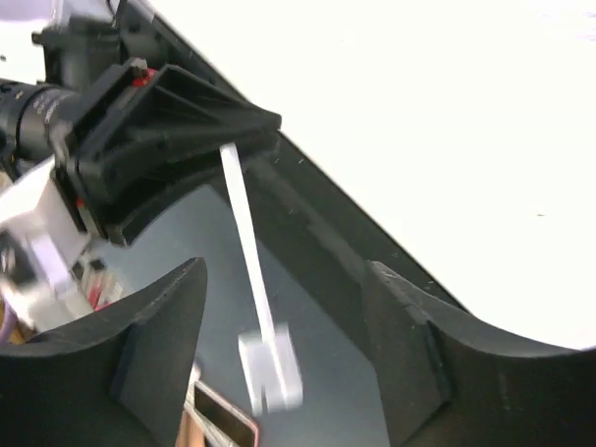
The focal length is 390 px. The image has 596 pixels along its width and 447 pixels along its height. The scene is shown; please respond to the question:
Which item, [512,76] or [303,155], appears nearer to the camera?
[512,76]

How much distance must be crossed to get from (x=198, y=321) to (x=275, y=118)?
15.0 centimetres

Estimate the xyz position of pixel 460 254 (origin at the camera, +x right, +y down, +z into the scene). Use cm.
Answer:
(14.7, 2.9, 35.4)

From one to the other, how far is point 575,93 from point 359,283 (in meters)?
0.256

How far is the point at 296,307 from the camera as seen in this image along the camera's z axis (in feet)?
1.634

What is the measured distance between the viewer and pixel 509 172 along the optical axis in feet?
1.022

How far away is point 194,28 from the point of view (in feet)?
1.522

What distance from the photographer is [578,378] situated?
4.4 centimetres

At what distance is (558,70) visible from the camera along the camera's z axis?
0.274 meters

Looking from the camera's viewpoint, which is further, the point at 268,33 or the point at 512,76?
the point at 268,33

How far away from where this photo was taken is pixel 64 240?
19.2cm

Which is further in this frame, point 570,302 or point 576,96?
point 570,302

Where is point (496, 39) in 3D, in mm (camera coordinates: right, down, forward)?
(150, -139, 290)

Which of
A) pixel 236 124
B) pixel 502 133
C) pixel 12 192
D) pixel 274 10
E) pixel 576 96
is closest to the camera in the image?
pixel 12 192

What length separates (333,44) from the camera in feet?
1.203

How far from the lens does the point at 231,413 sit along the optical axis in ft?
2.121

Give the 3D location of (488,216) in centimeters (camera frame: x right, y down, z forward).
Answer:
(16.2, -0.6, 33.1)

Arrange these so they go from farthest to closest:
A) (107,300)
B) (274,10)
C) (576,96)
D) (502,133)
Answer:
(107,300) → (274,10) → (502,133) → (576,96)

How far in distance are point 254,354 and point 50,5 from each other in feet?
2.486

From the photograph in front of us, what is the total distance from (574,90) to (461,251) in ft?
0.497

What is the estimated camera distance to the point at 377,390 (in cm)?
45.8

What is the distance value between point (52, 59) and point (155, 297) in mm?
399

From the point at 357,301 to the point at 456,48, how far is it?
268 millimetres
